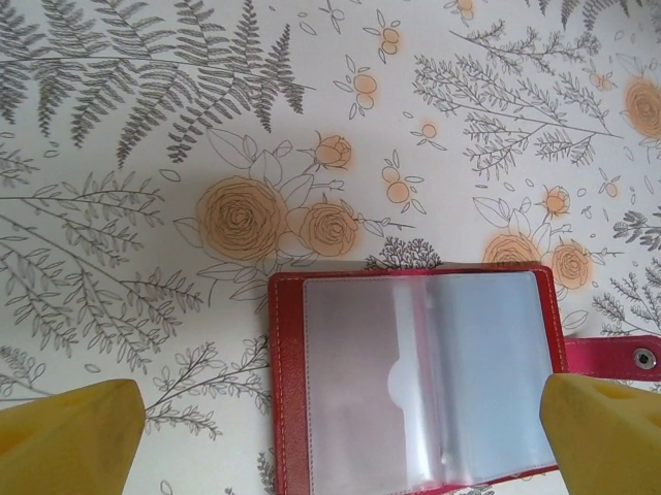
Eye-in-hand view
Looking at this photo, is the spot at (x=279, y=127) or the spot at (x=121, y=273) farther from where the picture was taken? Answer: the spot at (x=279, y=127)
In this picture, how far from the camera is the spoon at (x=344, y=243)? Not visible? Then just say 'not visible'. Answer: not visible
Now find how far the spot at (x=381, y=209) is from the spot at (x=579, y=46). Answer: 7.7 inches
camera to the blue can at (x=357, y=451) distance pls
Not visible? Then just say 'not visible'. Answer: not visible
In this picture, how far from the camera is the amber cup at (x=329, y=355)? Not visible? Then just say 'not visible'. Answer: not visible
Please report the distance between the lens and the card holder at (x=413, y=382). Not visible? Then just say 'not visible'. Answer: 7.5 inches
